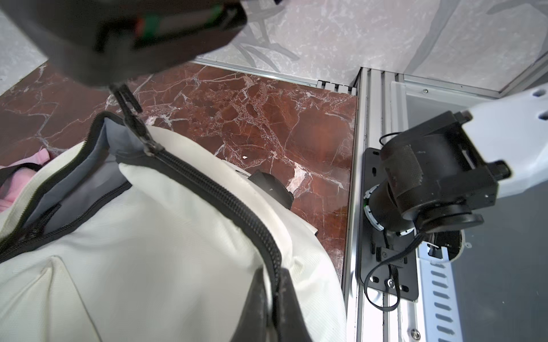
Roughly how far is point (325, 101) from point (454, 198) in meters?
0.290

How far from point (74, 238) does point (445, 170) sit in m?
0.339

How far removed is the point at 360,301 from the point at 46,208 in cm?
34.7

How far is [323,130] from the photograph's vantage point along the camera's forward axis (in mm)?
360

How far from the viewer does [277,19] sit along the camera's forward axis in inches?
16.17

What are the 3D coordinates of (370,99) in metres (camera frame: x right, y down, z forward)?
(0.204, -0.137, 0.397)

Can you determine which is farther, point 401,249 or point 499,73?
point 499,73

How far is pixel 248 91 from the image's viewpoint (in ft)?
1.333

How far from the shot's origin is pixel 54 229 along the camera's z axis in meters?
0.185

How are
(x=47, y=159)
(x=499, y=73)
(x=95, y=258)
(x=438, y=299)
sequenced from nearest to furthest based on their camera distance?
(x=95, y=258), (x=438, y=299), (x=47, y=159), (x=499, y=73)

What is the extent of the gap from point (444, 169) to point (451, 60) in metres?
0.381

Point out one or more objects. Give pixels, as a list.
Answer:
- slider [151, 148]

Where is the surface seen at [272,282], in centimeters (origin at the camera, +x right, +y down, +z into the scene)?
(0.0, 4.6, 8.4)

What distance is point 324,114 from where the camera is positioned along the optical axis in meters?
0.378

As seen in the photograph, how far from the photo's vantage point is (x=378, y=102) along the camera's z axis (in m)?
0.394

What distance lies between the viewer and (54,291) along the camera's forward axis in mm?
159

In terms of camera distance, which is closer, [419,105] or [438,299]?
[438,299]

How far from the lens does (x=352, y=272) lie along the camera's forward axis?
0.252 meters
